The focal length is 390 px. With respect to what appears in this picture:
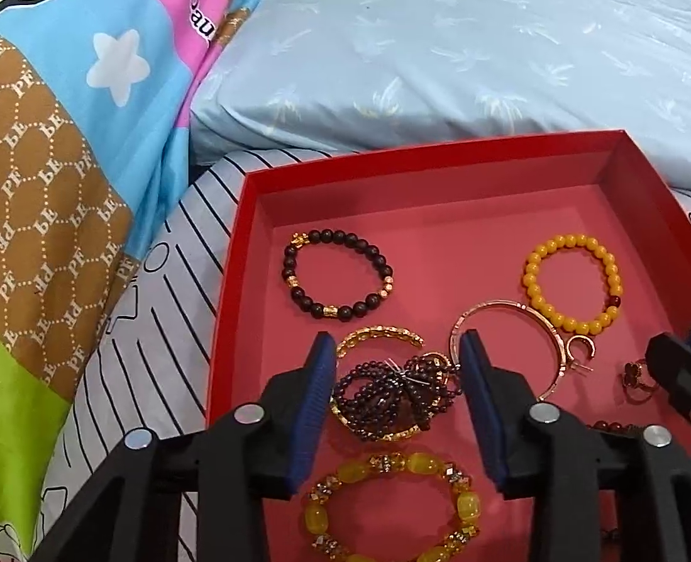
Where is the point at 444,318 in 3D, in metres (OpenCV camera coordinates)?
(0.051, 0.020, 0.197)

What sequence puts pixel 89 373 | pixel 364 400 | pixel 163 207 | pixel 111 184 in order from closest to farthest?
1. pixel 364 400
2. pixel 89 373
3. pixel 111 184
4. pixel 163 207

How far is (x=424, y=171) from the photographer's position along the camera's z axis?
215 millimetres

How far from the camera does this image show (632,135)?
8.00 inches

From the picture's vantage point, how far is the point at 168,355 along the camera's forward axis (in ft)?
0.71

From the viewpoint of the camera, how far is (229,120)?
0.30 metres

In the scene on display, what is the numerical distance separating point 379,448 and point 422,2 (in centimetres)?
44.3

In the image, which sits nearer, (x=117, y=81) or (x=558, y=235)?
(x=558, y=235)

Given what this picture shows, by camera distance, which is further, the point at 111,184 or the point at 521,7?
the point at 521,7

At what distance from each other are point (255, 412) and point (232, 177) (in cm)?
24.6

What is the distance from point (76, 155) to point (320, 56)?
222 mm

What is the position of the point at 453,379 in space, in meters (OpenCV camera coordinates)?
(0.050, 0.048, 0.174)

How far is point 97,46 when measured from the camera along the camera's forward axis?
20.5 centimetres

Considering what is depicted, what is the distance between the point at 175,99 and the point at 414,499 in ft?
1.12

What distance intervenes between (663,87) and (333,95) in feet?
0.97

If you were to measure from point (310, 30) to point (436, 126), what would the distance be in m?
0.21

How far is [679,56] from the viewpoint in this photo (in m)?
0.25

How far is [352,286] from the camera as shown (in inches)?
8.55

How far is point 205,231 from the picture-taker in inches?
10.48

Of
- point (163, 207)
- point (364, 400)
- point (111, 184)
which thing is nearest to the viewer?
point (364, 400)

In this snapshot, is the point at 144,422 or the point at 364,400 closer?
the point at 364,400

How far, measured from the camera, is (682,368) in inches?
3.43

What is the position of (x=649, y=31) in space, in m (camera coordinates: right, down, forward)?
(0.358, -0.294, 0.282)
